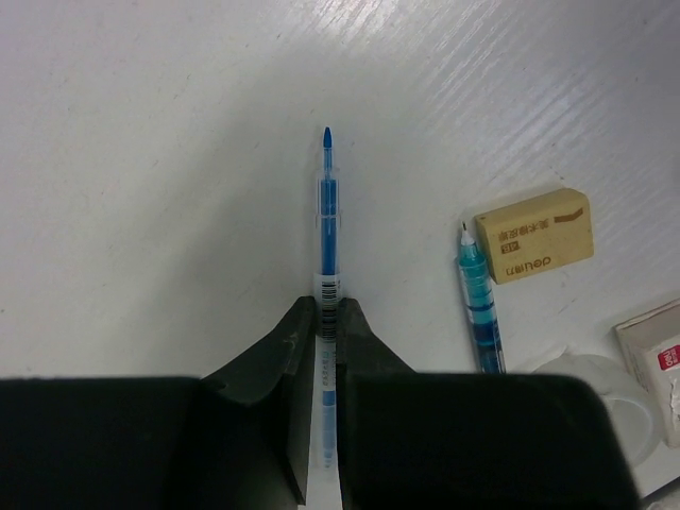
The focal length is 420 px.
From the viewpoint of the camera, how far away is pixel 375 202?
0.133 metres

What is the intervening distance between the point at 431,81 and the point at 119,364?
147 millimetres

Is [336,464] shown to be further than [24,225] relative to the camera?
Yes

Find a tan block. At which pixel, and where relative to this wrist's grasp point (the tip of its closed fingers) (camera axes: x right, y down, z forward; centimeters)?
(532,234), offset (6.5, -2.4, -2.2)

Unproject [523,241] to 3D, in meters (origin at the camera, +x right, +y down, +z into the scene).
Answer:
(0.056, -0.006, 0.129)

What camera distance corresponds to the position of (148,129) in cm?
12.2

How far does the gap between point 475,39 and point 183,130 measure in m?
0.088

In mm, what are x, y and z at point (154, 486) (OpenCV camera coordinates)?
(-14, 17, 31)

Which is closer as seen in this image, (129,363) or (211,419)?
(211,419)

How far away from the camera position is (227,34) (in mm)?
113

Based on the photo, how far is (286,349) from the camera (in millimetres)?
95

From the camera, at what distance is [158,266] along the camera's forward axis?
0.139m

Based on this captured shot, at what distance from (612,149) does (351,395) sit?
13.0cm

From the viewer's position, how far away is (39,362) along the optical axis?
15.3 centimetres

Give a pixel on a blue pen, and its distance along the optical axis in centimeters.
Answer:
[327,202], 13.0 centimeters

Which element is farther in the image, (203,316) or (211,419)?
(203,316)

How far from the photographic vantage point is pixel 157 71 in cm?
11.6

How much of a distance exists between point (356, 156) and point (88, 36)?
8.1 cm

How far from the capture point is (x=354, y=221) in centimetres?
13.5
